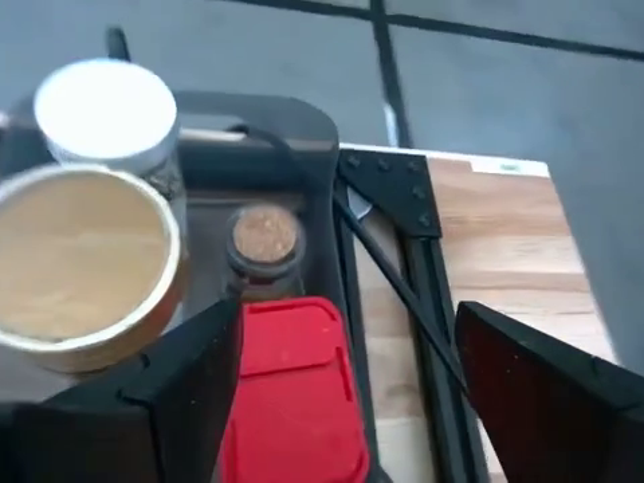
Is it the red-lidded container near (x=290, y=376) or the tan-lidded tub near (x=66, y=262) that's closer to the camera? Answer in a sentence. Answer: When the red-lidded container near (x=290, y=376) and the tan-lidded tub near (x=66, y=262) are compared by distance to the camera, the closer is the tan-lidded tub.
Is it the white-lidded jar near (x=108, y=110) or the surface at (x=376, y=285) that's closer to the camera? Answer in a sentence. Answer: When the white-lidded jar near (x=108, y=110) and the surface at (x=376, y=285) are compared by distance to the camera, the closer is the white-lidded jar near (x=108, y=110).
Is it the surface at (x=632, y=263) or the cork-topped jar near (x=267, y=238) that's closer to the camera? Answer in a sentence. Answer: When the surface at (x=632, y=263) and the cork-topped jar near (x=267, y=238) are compared by distance to the camera, the closer is the cork-topped jar near (x=267, y=238).
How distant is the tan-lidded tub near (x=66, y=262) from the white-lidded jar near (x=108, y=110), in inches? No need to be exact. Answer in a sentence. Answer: The tan-lidded tub near (x=66, y=262) lies at a distance from the white-lidded jar near (x=108, y=110) of about 2 in.
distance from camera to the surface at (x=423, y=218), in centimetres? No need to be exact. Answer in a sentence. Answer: The surface at (x=423, y=218) appears at a camera distance of 27 cm.
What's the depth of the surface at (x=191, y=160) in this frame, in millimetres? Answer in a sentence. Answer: The distance between the lens and the surface at (x=191, y=160) is 264 mm.
